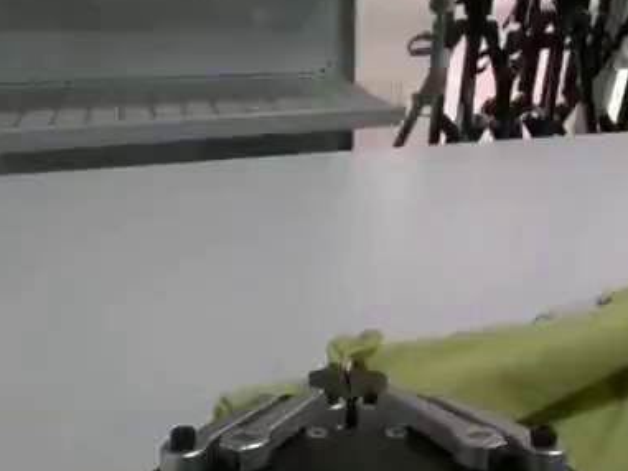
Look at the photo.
The z-distance from the camera to the surface at 40,167 is 124 centimeters.
The z-distance from the camera to the surface at 140,290 is 34 centimeters.
The z-distance from the camera to the surface at 546,45 is 129 centimeters.
The z-distance from the camera to the surface at 417,259 is 38 centimeters.
